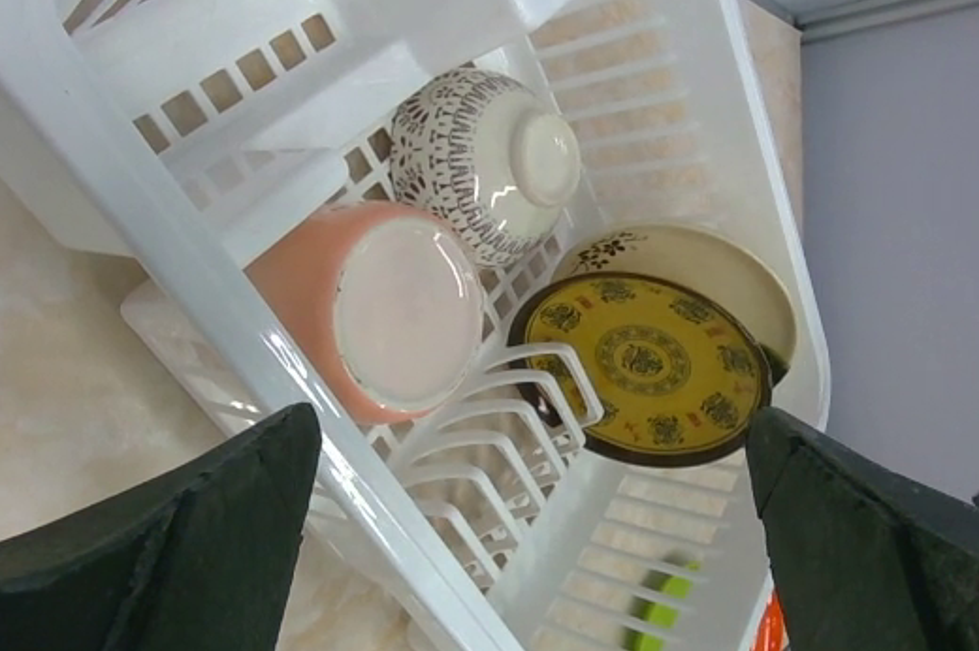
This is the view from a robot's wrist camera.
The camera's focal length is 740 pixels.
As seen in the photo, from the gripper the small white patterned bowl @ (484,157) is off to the left.
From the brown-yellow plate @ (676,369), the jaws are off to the left as seen in the photo.
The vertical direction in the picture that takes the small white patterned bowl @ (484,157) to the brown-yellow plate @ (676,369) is down.
